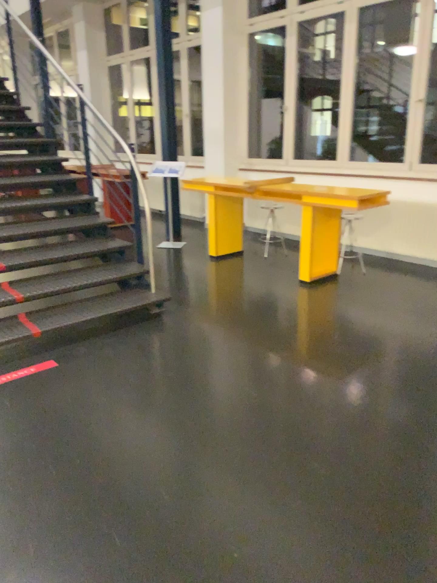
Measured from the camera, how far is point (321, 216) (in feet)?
15.0

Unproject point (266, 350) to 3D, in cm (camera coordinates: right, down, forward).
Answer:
(33, 44, 323)

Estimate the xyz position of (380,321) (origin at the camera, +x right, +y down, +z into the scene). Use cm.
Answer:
(124, 27, 366)

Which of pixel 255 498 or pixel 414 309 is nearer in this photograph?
pixel 255 498

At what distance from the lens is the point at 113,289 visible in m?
4.02

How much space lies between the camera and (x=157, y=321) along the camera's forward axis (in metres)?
3.79

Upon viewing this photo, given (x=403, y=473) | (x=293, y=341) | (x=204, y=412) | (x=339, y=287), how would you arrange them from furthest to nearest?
(x=339, y=287) > (x=293, y=341) > (x=204, y=412) > (x=403, y=473)

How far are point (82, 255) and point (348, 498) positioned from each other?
293cm

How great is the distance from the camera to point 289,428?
238 cm

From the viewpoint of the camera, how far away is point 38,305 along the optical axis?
140 inches

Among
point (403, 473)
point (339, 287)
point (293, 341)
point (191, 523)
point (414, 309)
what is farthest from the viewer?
point (339, 287)

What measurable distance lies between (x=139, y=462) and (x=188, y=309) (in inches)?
75.1

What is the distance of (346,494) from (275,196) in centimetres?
322

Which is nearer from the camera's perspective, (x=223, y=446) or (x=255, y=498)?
(x=255, y=498)

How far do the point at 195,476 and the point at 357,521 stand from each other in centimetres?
68

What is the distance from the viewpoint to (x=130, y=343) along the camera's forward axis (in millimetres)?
3400

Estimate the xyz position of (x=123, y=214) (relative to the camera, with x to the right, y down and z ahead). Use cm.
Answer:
(-87, -65, 441)

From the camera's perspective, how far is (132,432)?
7.82 ft

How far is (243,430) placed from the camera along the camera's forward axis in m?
2.38

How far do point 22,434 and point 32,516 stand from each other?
58 centimetres

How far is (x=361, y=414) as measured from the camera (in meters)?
2.48

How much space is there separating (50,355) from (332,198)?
8.80ft

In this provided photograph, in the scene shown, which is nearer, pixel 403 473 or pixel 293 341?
pixel 403 473
